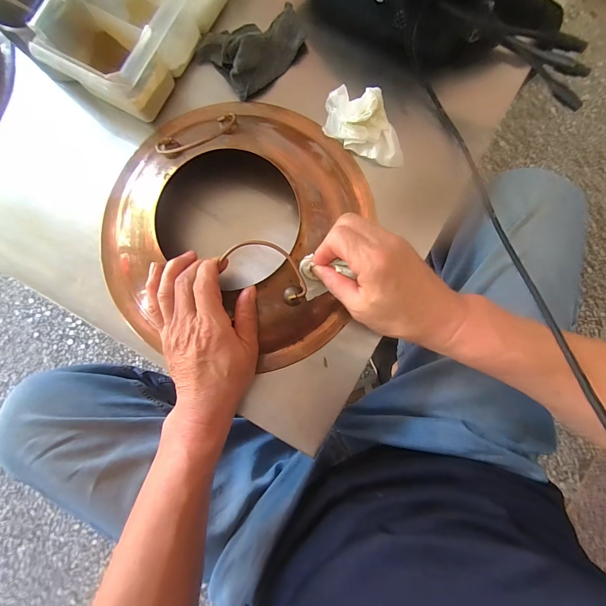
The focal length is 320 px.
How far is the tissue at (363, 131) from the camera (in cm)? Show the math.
Opposite edges: (379, 87), (379, 165)
Real size ≈ 8.0 cm
Apparent size = 165 - 87 = 78 px
Distance from the camera = focal length * real size / apparent size = 320 * 8.0 / 78 = 32.8 cm
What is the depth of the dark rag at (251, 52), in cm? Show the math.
Opposite edges: (196, 60), (301, 18)
Real size ≈ 12.4 cm
Apparent size = sqrt((301 - 196)^2 + (60 - 18)^2) = 113 px
Distance from the camera = focal length * real size / apparent size = 320 * 12.4 / 113 = 35.1 cm
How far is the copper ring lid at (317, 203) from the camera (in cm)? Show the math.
Opposite edges: (102, 218), (374, 218)
Real size ≈ 27.6 cm
Apparent size = 374 - 102 = 272 px
Distance from the camera = focal length * real size / apparent size = 320 * 27.6 / 272 = 32.5 cm
